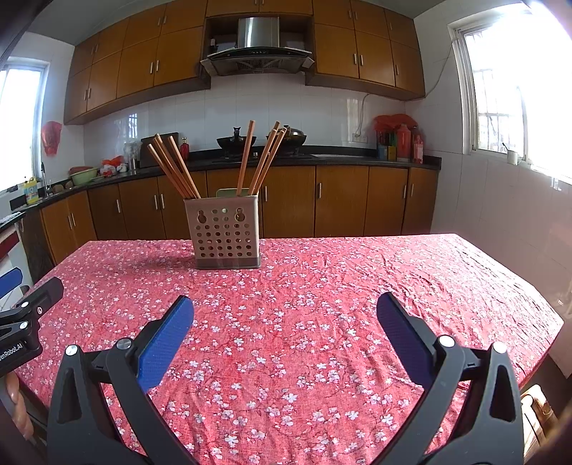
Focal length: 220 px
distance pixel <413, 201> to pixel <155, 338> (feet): 6.6
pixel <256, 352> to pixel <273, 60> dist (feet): 6.3
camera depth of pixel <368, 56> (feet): 4.5
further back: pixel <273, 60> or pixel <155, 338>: pixel <273, 60>
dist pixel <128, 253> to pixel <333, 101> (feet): 6.9
